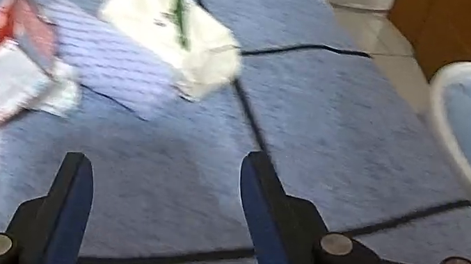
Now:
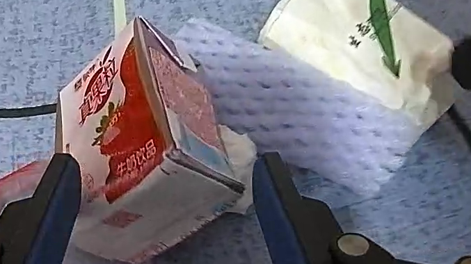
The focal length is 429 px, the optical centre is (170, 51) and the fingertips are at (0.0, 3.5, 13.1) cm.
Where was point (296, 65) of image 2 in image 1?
[115, 32]
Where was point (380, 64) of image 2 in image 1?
[175, 40]
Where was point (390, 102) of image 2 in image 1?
[175, 63]
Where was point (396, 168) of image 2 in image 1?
[171, 107]
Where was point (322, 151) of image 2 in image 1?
[118, 84]
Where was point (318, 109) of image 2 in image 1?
[120, 58]
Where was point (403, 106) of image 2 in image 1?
[182, 67]
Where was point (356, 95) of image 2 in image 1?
[148, 53]
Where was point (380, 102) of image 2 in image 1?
[166, 61]
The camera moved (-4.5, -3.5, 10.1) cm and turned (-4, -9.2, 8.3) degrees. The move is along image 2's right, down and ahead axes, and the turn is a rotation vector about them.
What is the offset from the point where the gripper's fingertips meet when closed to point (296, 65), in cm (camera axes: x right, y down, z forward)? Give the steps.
Same point in image 1: (115, 32)
Lens distortion: small
With the camera's turn undone = (115, 32) rotated by (4, 9.2, -8.3) degrees = (180, 5)
Shift in x = 180 - 296 = -116 px
Pixels from centre = 180 - 170 = 10 px
Depth = (focal length × move right - pixels from centre × move ahead) / shift = (429 × (-4.5) - 10 × 10.1) / (-116) = (-1930.5 - 101) / (-116) = -2031.5 / (-116) = 17.5 cm
Right of the camera ≈ 5.3 cm
Down from the camera ≈ 0.6 cm
From the fingertips = (right, down, depth) - fingertips = (5.3, 0.6, 17.5) - (0.0, 3.5, 13.1) = (5.3, -2.9, 4.4) cm
Between the fingers? no
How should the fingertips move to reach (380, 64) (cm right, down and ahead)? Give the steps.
Same point in image 1: (175, 40)
Lens distortion: too large to triangulate
Depth ≈ 16.3 cm
Right of the camera ≈ 8.8 cm
Down from the camera ≈ 0.6 cm
From the fingertips = (right, down, depth) - fingertips = (8.8, 0.6, 16.3) - (0.0, 3.5, 13.1) = (8.8, -2.9, 3.2) cm
Between the fingers? no
